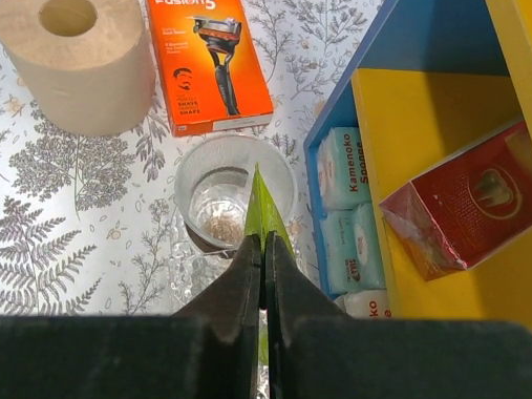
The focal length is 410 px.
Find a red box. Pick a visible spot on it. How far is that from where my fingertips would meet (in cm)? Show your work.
Where the fingertips would meet: pixel (265, 244), depth ≈ 14.9 cm
Red box: pixel (459, 212), depth ≈ 22.1 cm
Forward = object depth - fingertip depth = 22.1 - 14.9 = 7.2 cm
Right of the fingertips ≈ 10.4 cm
Down from the fingertips ≈ -0.8 cm
Straight-line distance = √(forward² + right² + down²) = √(7.2² + 10.4² + (-0.8)²) = 12.7 cm
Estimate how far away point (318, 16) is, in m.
0.497
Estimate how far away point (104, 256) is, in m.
0.354
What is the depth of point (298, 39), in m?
0.479
